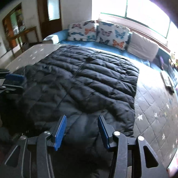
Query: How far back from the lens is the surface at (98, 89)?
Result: about 9.0 inches
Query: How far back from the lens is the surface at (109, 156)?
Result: about 4.6 inches
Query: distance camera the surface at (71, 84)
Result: about 9.4 inches
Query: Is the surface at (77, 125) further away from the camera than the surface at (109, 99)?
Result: no
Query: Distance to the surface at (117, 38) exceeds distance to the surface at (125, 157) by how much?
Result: about 43.9 inches
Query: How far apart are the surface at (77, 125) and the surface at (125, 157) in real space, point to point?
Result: about 4.9 inches
